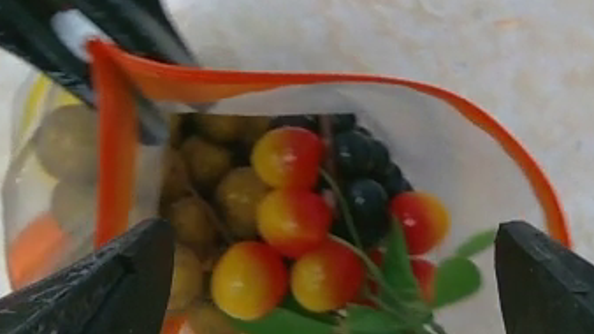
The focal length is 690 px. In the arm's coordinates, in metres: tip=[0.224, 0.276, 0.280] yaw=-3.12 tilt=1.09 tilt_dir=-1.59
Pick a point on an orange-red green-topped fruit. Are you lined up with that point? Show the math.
Orange-red green-topped fruit: at (250, 280)
Spot straight below the gripper: (319, 244)
Gap right in the image ~ -0.022 m
Gap up in the image ~ -0.013 m
Image right, in the arm's axes = (cos(yaw), sin(yaw)) = (cos(-3.12), sin(-3.12)) = (-1.000, -0.022)
Image up, in the arm's axes = (-sin(yaw), cos(yaw)) = (0.022, -1.000)
Move = gap right * image right + gap up * image up = -0.022 * (-1.000, -0.022) + (-0.013) * (0.022, -1.000) = (0.022, 0.013) m
Goal = tip + move = (0.224, 0.276) + (0.022, 0.013) = (0.246, 0.289) m
Length of the move = sqrt(0.022**2 + 0.013**2) = 0.026 m
Lined up (within 0.02 m)? 0.026 >= 0.02, so no
